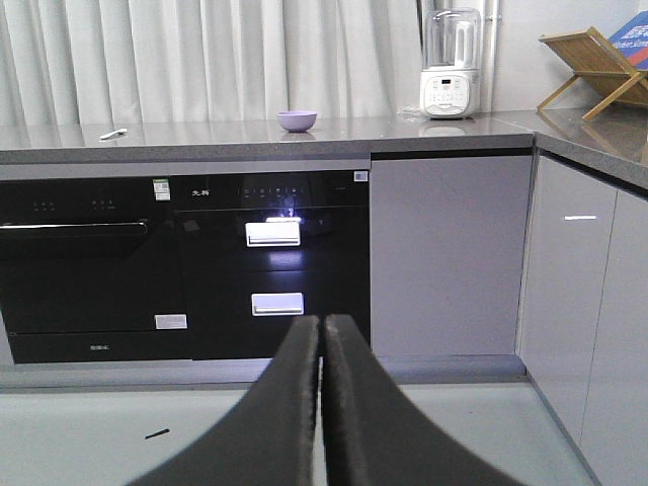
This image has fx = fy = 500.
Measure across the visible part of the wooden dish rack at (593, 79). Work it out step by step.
Physical span ~ 25.4 cm
Endpoints: (593, 27), (593, 116)
Span in pixels = 116 - 27 = 89 px
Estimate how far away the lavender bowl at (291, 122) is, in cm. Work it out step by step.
Physical span ~ 11.4 cm
Endpoints: (278, 122), (315, 122)
Span in pixels = 315 - 278 = 37 px
Depth = focal length * physical span / span in pixels = 500 * 11.4 / 37 = 154.1 cm
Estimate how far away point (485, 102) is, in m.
1.948
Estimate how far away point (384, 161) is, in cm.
143.3
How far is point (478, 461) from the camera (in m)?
0.065
